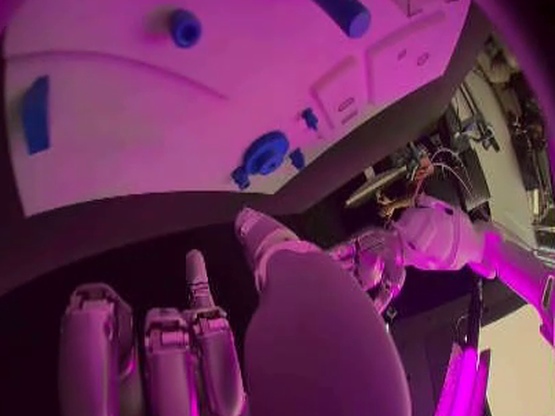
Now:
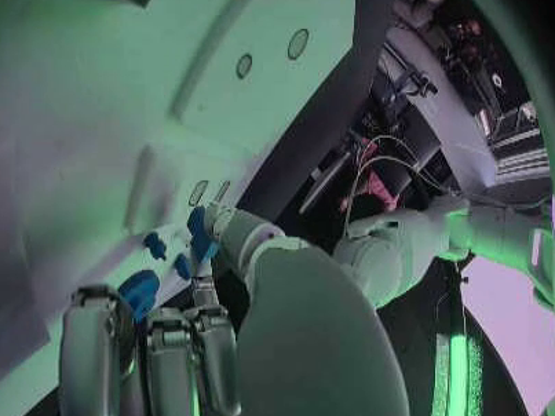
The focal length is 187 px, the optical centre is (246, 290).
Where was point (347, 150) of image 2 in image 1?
[404, 165]
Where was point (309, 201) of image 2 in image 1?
[355, 198]
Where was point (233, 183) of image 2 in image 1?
[353, 118]
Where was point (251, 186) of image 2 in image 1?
[353, 132]
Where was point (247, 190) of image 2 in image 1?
[349, 134]
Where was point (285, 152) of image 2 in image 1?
[379, 123]
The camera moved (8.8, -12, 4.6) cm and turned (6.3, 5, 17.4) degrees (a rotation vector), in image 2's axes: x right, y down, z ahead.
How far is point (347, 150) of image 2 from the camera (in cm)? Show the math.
Match in image 1: (404, 165)
Lens distortion: too large to triangulate
Depth by eye ≈ 119.8 cm
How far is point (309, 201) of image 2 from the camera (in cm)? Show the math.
Match in image 1: (355, 198)
Lens distortion: too large to triangulate
Depth by eye ≈ 150.9 cm
